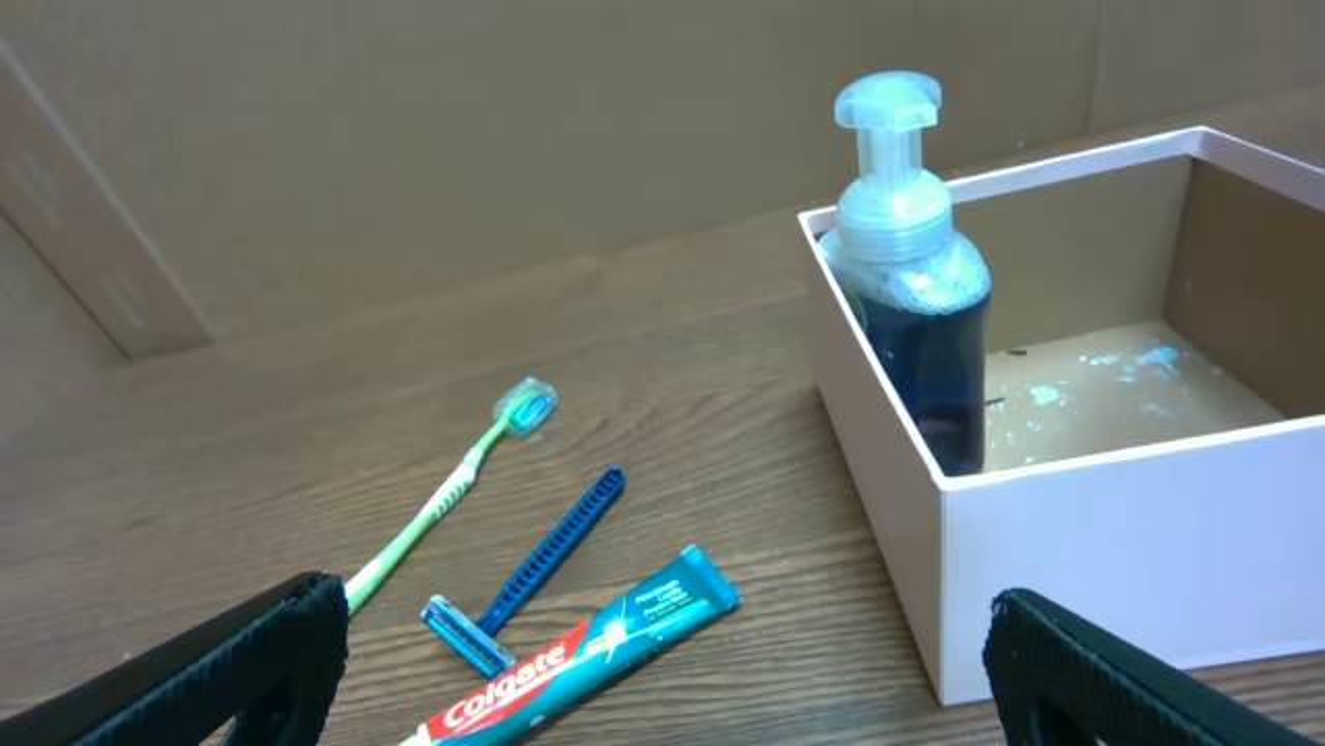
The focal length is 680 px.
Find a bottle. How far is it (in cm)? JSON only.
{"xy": [907, 266], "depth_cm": 24.6}
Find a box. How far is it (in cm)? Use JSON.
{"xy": [1139, 508], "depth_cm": 17.5}
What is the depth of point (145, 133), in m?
0.51
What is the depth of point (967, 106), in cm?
55.6
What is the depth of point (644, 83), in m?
0.52
